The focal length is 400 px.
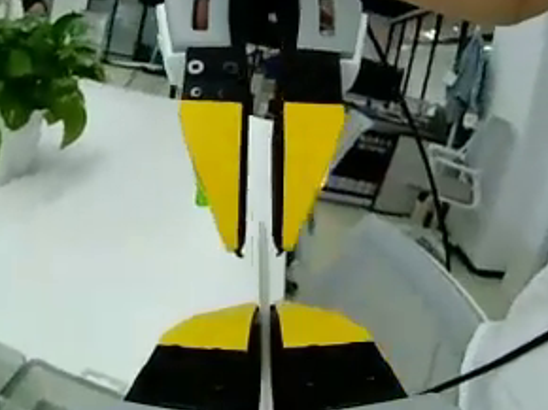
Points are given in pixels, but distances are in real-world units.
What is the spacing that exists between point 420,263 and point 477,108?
2606mm

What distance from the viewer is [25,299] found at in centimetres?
35.7

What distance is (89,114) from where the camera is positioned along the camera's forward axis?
1.144 m

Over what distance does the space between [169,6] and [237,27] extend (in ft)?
0.089

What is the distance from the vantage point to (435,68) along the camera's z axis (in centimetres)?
408.3

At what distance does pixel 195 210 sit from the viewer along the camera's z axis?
69.1 centimetres

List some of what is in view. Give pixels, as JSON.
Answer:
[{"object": "divider", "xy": [257, 278]}]

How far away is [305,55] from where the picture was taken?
0.128 metres

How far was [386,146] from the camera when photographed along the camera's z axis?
2.925m

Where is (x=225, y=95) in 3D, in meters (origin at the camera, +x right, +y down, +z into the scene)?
(-0.015, -0.035, 0.122)

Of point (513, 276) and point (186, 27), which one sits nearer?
point (186, 27)

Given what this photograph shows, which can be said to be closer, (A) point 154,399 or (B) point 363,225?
(A) point 154,399

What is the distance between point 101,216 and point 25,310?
0.833 ft

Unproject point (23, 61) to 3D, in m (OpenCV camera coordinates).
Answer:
(-0.390, -0.205, 0.497)

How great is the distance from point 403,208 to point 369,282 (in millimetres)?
2792

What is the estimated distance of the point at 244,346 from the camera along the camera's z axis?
8.9cm

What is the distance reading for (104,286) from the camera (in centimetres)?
42.7

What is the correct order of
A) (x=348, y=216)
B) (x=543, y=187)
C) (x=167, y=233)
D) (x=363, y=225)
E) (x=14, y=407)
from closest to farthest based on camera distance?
(x=14, y=407)
(x=363, y=225)
(x=167, y=233)
(x=543, y=187)
(x=348, y=216)
